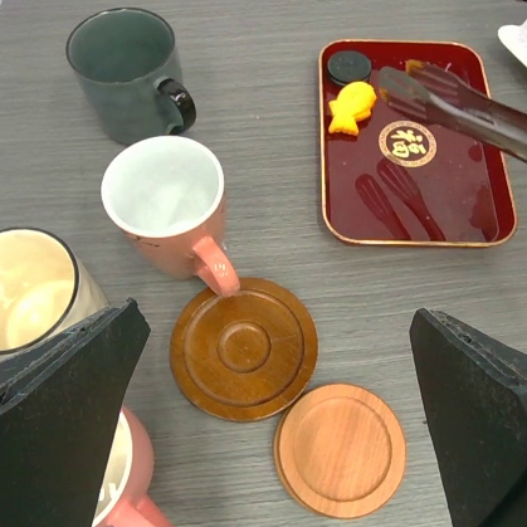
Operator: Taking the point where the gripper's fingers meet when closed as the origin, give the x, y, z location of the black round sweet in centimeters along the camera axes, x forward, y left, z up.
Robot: [34.6, -6.6, 21.4]
